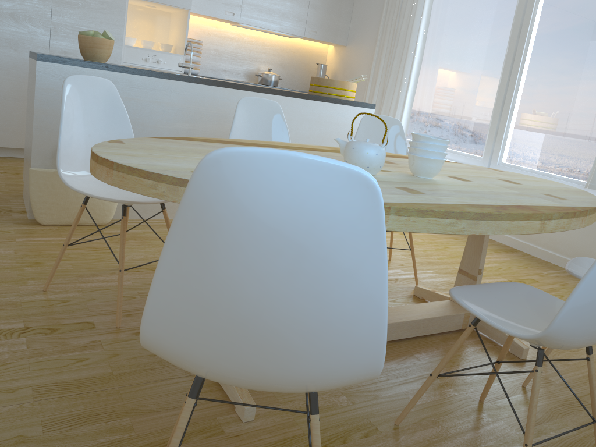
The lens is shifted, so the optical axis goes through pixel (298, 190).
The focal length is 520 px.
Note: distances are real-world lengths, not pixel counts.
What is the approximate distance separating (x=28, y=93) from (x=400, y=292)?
2579mm

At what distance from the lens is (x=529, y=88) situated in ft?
13.7

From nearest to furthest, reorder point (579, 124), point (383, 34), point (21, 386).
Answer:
point (21, 386), point (579, 124), point (383, 34)

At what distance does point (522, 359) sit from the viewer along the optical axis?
2218 mm

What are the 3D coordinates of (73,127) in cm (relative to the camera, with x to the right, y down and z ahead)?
(-92, -26, 210)

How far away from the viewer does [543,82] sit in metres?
4.07

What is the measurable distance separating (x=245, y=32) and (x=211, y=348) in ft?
17.9

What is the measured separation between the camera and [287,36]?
6.03m

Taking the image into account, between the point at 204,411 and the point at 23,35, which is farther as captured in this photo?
the point at 23,35

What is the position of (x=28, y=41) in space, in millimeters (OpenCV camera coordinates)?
(-2267, -1260, 4329)

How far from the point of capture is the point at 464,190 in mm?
1799

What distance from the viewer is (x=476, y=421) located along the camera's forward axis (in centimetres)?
171

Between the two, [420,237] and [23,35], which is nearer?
[420,237]

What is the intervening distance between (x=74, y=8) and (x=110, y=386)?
383 centimetres

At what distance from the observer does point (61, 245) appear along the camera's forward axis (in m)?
2.68

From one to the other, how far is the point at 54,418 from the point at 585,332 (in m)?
1.41

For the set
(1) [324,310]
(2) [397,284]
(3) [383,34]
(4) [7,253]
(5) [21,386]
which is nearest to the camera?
(1) [324,310]

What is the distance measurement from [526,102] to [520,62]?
33 cm

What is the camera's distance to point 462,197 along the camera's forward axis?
165cm

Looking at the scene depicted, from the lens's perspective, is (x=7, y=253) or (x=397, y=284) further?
(x=397, y=284)

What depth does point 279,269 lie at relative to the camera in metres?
0.78

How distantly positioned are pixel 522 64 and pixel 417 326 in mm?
2885

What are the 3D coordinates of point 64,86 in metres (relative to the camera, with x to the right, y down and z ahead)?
(-0.94, -0.42, 2.07)
